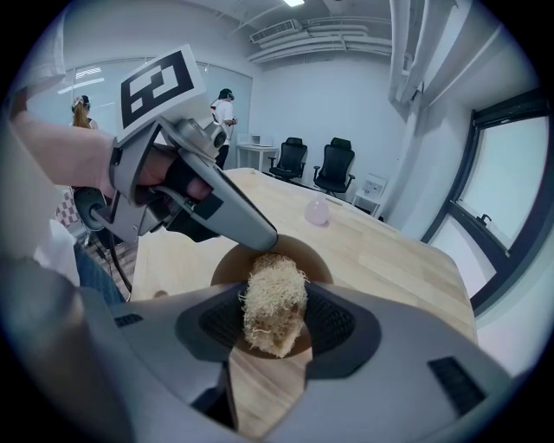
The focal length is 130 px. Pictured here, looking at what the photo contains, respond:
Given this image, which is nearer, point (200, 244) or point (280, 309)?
point (280, 309)

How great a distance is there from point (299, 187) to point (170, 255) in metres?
0.629

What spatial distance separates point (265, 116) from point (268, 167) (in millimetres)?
1263

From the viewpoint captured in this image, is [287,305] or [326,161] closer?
[287,305]

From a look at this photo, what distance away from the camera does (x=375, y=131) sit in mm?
1557

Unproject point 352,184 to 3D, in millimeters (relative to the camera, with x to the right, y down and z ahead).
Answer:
(1343, -589, 2082)

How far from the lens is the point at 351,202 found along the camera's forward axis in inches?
86.36

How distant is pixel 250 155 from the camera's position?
2791 mm

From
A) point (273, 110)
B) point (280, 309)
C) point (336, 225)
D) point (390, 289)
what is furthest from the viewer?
point (273, 110)

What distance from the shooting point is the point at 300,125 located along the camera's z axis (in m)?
2.212

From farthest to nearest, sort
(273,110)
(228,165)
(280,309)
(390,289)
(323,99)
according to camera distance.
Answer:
(228,165)
(273,110)
(323,99)
(390,289)
(280,309)

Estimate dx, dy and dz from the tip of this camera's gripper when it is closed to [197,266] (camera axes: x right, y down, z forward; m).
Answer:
(-0.154, 0.045, 0.127)

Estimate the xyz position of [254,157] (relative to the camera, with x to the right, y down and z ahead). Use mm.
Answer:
(-514, -1356, 2761)

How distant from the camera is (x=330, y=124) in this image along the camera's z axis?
1923mm

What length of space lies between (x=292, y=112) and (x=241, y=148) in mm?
1290

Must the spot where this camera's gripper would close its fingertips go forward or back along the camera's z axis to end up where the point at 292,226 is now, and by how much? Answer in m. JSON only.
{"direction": "forward", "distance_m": 0.275}

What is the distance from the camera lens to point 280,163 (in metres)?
2.415

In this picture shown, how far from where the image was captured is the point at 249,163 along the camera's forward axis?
9.496ft

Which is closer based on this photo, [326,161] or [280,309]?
[280,309]

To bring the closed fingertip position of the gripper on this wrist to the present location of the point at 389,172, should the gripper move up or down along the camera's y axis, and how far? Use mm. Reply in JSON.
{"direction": "up", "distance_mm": 787}

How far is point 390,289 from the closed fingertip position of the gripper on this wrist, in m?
0.304

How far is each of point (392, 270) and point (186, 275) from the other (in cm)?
48.1

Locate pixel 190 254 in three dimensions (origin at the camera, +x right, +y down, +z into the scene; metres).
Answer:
(-0.193, 0.082, 0.253)

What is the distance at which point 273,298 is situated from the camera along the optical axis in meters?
0.071

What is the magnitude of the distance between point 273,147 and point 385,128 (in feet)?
7.034

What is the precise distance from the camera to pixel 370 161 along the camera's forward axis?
70.40 inches

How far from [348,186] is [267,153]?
172.6cm
